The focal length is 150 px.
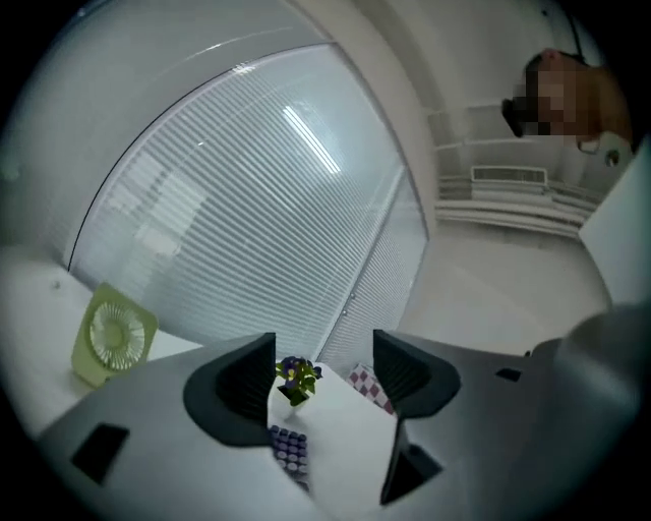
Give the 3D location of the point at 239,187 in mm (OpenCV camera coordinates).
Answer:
(-268, -227, 410)

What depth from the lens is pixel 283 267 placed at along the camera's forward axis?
564 millimetres

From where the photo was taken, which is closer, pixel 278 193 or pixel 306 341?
pixel 278 193

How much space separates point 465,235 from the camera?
1.677 m

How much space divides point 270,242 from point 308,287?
26.2 cm

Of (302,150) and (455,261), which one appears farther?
(455,261)

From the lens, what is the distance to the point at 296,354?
0.673m

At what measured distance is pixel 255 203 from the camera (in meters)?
0.454

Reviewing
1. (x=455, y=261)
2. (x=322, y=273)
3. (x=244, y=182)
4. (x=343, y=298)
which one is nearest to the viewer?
(x=244, y=182)

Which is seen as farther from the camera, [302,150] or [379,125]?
[379,125]

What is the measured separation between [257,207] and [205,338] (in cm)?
47.1

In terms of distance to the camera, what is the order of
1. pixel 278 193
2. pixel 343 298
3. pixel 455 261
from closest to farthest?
pixel 278 193
pixel 343 298
pixel 455 261

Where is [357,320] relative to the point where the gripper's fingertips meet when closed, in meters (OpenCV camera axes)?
(0.197, 0.338, 0.855)

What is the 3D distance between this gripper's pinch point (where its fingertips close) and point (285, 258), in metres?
0.485

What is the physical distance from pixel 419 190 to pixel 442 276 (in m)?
1.115

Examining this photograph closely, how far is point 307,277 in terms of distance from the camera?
647 millimetres

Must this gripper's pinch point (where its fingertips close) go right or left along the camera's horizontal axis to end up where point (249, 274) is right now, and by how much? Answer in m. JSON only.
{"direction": "left", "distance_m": 0.266}

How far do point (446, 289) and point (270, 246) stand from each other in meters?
1.990

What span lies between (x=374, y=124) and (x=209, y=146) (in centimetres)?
94.2

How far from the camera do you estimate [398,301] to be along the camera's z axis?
4.560 ft

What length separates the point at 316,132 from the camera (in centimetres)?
53.4

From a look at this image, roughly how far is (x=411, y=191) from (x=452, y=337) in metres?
1.581

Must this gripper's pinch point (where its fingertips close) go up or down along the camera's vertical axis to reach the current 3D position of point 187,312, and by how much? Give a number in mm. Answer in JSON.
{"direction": "down", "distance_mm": 104}

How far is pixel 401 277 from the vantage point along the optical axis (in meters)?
1.316

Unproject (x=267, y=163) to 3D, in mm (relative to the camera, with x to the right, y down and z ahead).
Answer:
(-200, -329, 446)

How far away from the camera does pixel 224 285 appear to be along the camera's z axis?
1.410 feet

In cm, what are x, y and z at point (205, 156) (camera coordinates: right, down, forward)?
(-34.7, -30.2, 32.1)
